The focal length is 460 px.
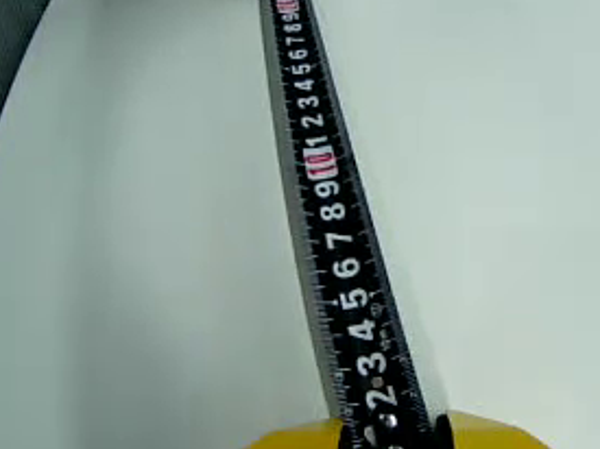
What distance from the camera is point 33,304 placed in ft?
0.57

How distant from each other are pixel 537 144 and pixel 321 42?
0.10m

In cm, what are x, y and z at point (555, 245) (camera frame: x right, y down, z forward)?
(8.5, 0.8, 13.8)

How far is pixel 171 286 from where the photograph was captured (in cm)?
16.3

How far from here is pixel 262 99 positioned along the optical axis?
7.66 inches

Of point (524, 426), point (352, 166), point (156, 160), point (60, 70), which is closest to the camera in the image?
point (524, 426)

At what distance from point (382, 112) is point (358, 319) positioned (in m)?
0.09

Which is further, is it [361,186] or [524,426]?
[361,186]

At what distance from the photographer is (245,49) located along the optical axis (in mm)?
214

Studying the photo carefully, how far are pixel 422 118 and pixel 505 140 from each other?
34mm

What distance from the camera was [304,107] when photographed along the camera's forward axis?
0.574 ft

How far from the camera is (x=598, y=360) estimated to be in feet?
0.39

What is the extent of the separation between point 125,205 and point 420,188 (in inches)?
4.65

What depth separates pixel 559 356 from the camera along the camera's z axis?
122 mm

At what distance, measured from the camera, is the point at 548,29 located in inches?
7.23

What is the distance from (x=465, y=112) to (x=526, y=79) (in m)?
0.04

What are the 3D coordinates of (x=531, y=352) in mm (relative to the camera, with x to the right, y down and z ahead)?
(69, 40, 125)

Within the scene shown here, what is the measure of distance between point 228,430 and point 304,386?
2.9 cm

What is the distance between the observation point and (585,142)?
15.3 centimetres

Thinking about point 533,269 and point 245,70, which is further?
point 245,70

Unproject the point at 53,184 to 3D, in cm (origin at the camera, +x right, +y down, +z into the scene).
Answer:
(-12.0, -1.8, 20.2)

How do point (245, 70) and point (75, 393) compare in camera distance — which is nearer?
point (75, 393)

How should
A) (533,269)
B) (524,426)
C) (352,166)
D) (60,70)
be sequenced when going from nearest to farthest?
(524,426) → (533,269) → (352,166) → (60,70)
